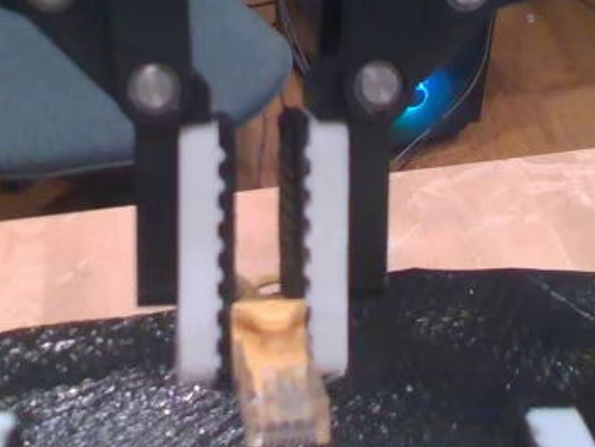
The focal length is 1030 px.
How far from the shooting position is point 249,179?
188.6cm

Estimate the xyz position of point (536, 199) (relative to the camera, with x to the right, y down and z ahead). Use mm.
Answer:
(173, -17, 755)

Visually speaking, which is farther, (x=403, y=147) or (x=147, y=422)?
(x=403, y=147)

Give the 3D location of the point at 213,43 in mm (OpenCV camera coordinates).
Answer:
(-112, -240, 1372)

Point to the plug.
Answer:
(279, 384)

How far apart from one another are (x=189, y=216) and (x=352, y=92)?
0.098 feet

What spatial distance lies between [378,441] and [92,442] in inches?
5.20

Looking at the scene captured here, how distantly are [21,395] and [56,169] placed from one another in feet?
2.52

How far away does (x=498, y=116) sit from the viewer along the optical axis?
84.32 inches

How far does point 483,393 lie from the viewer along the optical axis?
0.51m

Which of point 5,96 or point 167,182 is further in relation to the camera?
point 5,96

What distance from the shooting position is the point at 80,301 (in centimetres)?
67.1

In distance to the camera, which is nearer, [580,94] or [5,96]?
[5,96]

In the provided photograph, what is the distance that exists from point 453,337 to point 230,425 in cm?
12.6

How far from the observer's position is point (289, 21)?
213.6 cm

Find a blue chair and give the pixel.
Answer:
(31, 87)

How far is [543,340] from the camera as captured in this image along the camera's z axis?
21.10 inches

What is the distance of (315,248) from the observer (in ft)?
0.50

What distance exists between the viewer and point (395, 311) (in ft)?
1.81
